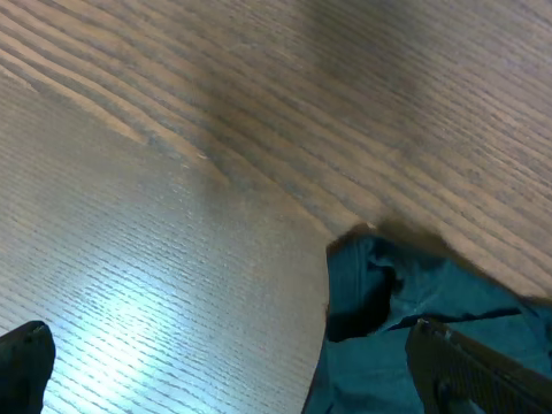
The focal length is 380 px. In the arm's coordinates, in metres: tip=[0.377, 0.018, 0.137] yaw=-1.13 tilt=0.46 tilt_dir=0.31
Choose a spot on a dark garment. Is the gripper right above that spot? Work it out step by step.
Dark garment: pixel (396, 285)
Spot straight below the gripper: (215, 260)
Gap right in the picture ~ 0.105 m
Gap up in the picture ~ -0.011 m
Picture right, in the arm's axes = (cos(yaw), sin(yaw)) = (cos(-1.13), sin(-1.13)) = (0.427, -0.904)
Picture up, in the arm's axes = (-sin(yaw), cos(yaw)) = (0.904, 0.427)
Move = gap right * picture right + gap up * picture up = 0.105 * (0.427, -0.904) + (-0.011) * (0.904, 0.427) = (0.035, -0.100) m
Target = tip + move = (0.377, 0.018) + (0.035, -0.100) = (0.412, -0.082) m
Distance to move = sqrt(0.035**2 + (-0.100)**2) = 0.106 m
Lined up (within 0.02 m)? 0.106 >= 0.02, so no
